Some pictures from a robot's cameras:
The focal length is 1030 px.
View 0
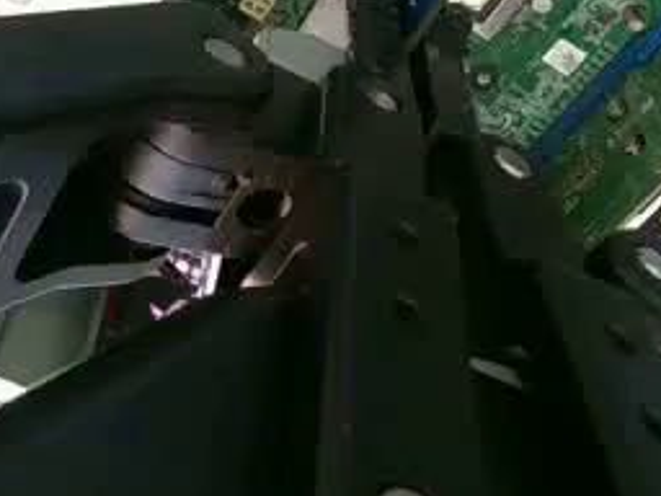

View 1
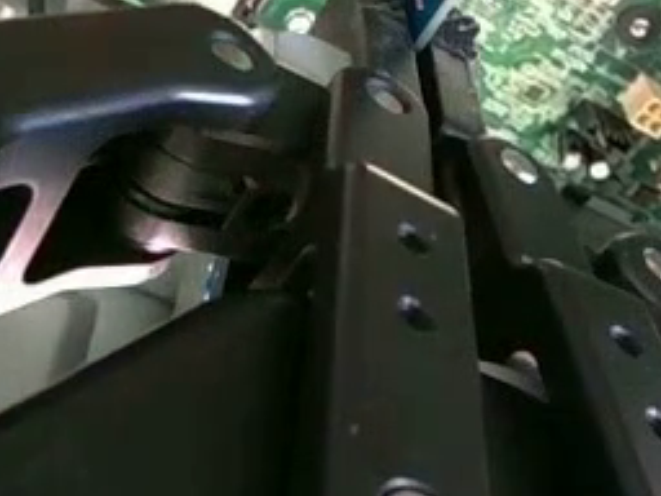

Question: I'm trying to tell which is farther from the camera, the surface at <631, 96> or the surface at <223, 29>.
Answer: Farther: the surface at <631, 96>

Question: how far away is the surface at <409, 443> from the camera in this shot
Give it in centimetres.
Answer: Maybe 7.2 cm.

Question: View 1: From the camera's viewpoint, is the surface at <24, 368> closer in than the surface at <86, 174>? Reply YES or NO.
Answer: NO

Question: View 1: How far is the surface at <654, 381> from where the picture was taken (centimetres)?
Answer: Maybe 9.1 cm.

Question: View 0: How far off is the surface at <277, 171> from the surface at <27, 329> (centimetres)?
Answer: Just about 18.9 cm.

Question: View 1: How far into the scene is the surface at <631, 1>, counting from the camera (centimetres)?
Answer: Approximately 25.7 cm.

